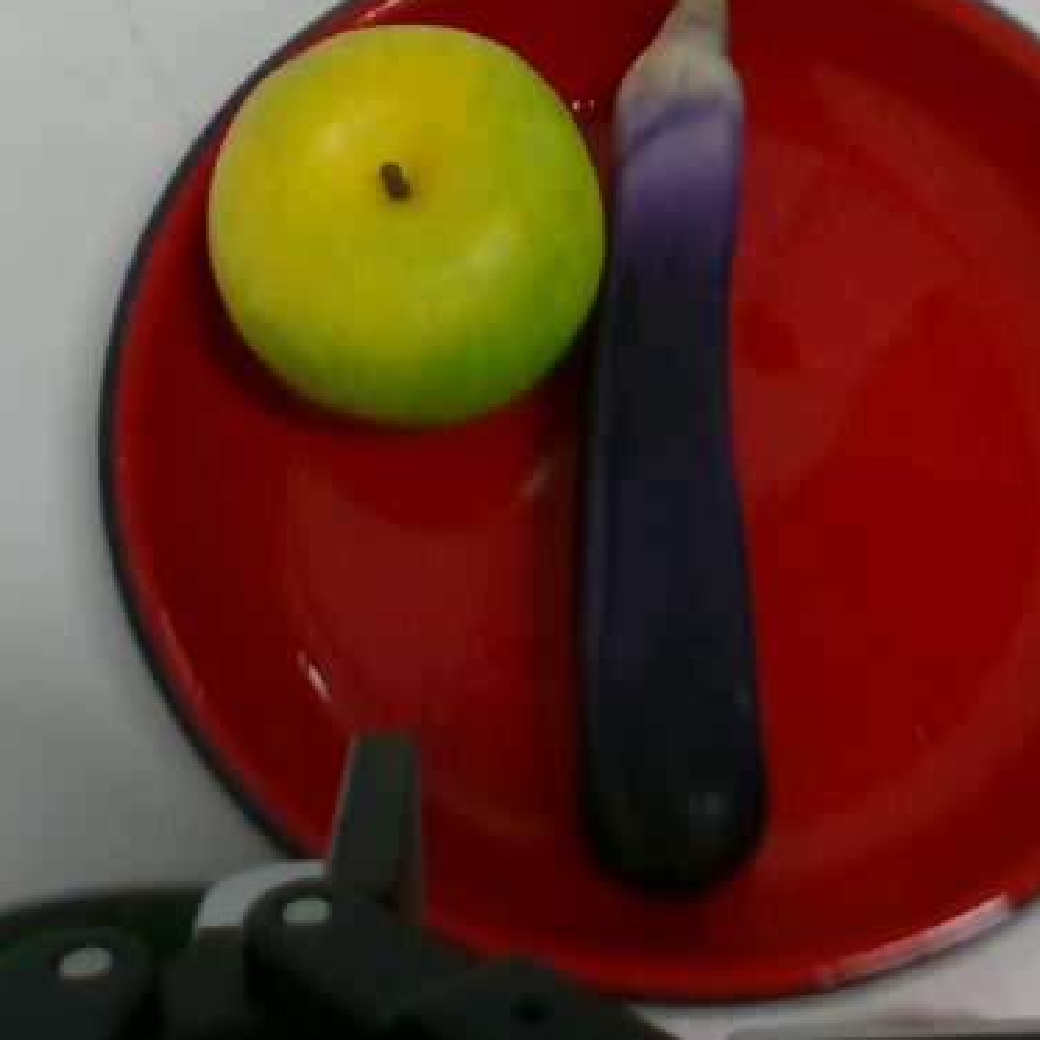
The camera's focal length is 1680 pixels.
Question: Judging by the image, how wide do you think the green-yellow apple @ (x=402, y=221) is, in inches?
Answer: Roughly 3 in.

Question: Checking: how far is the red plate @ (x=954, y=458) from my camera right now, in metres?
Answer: Roughly 0.37 m.

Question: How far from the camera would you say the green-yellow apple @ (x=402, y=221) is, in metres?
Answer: Roughly 0.32 m.

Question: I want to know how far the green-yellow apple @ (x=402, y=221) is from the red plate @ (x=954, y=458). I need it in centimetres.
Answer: Roughly 14 cm.

